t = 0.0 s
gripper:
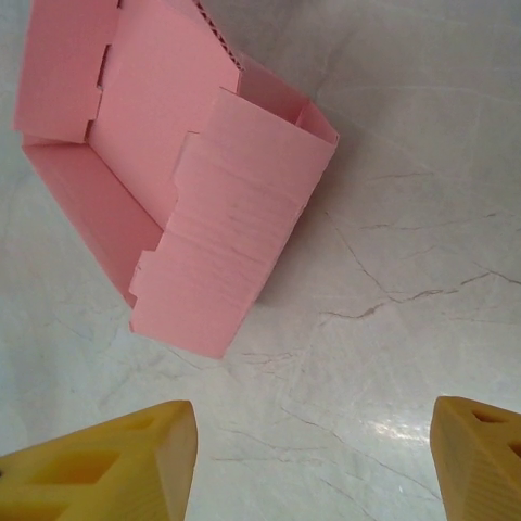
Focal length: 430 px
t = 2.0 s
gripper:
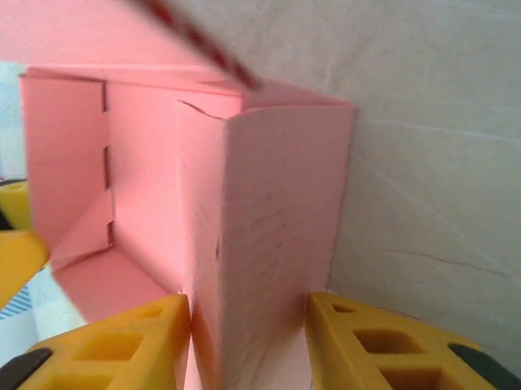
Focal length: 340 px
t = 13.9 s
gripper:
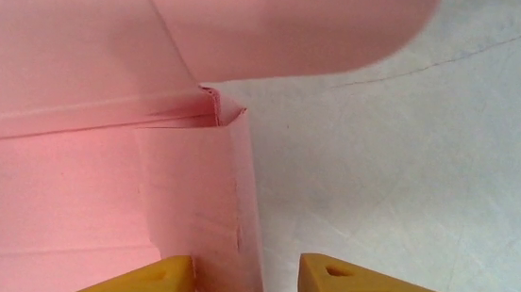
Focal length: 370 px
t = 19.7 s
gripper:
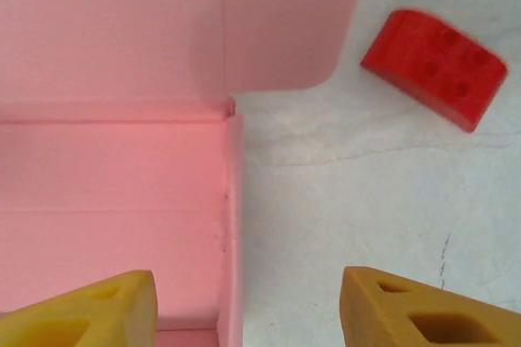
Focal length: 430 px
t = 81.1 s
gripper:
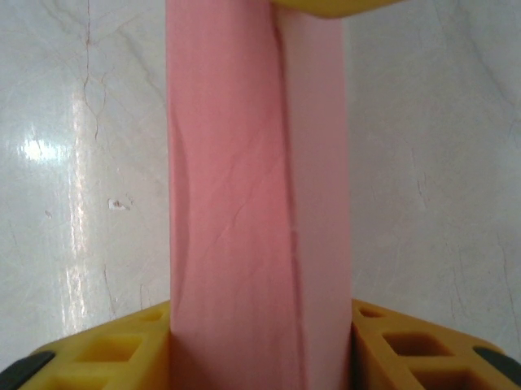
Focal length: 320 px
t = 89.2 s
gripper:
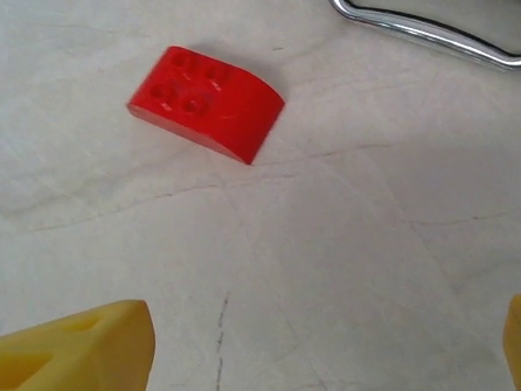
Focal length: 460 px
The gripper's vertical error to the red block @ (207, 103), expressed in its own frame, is 1 cm up.
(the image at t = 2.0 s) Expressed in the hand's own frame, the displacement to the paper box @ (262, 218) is 0 cm to the right, 3 cm up and 1 cm back.
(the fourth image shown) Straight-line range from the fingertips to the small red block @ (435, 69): 14 cm.
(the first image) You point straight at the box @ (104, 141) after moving 12 cm to the left and 3 cm up.
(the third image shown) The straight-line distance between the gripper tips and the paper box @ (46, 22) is 10 cm.
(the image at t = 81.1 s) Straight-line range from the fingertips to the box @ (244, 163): 5 cm.
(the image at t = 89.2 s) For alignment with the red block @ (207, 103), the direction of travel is left.
